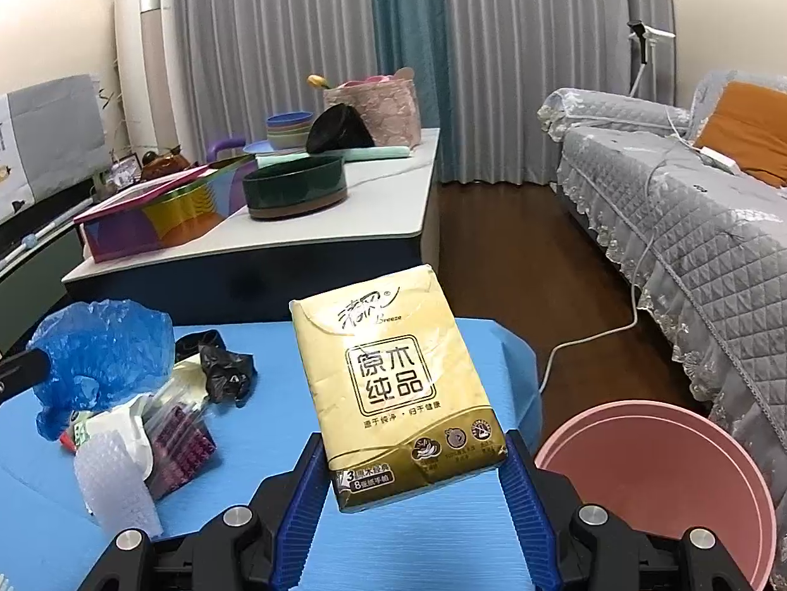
(1) Which direction would be a mistaken instruction for sliding from the dark red packet at (184, 455) over to the yellow tissue pack in this image, left or right?
Solution: Left.
(2) Towing the dark red packet at (184, 455) and the yellow tissue pack away from the lens together, is the yellow tissue pack the trailing one?
Solution: Yes.
(3) Which side of the dark red packet at (184, 455), right or left from the camera's view, is farther from the yellow tissue pack for a hand to reach in?
Solution: Left.
(4) Suppose someone stood far beyond both objects, looking straight back toward the camera. Which would be nearer to them, the yellow tissue pack or the dark red packet at (184, 455)?
Solution: The dark red packet.
(5) If the left and right halves of the photo were swapped, would the part of the pink bin at (662, 490) end up in the right half?
Solution: No.
